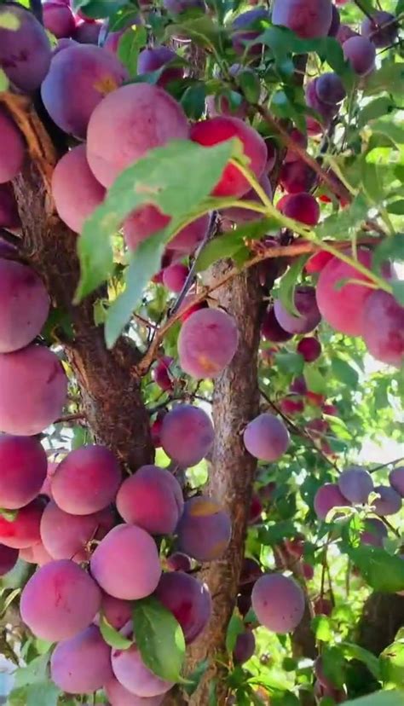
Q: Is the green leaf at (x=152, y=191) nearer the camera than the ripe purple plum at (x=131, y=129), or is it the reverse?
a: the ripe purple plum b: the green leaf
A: b
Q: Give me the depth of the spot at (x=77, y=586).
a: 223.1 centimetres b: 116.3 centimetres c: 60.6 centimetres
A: c
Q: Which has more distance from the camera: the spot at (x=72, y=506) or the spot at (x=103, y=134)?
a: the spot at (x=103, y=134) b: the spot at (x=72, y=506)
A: b
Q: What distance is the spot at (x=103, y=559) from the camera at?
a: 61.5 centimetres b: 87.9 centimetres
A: a
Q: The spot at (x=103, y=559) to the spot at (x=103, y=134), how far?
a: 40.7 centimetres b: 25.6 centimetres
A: b
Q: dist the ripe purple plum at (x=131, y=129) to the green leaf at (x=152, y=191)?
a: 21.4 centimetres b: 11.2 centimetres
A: b
